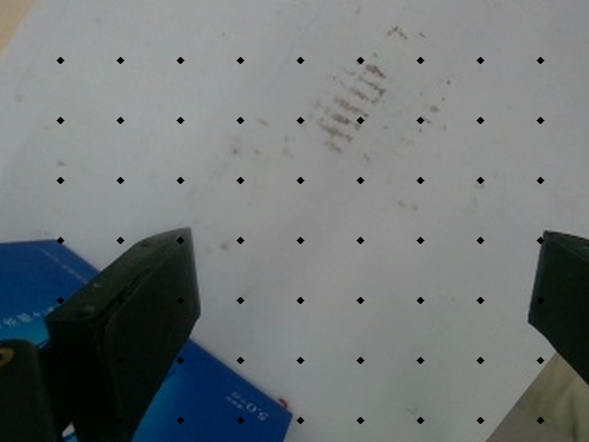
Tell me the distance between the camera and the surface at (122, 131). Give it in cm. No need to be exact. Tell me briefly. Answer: That's 35 centimetres.
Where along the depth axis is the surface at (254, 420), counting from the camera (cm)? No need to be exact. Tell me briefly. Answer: Close to 30 centimetres.
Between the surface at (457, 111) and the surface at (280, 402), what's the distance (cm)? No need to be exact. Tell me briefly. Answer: 28 centimetres or so.
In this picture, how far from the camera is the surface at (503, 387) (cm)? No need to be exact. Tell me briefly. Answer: 31 centimetres.
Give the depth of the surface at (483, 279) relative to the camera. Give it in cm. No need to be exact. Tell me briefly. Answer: About 31 centimetres from the camera.
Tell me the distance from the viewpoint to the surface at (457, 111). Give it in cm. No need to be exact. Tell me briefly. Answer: It's about 30 centimetres away.
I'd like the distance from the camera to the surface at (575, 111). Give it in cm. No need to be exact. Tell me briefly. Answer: It's 29 centimetres away.
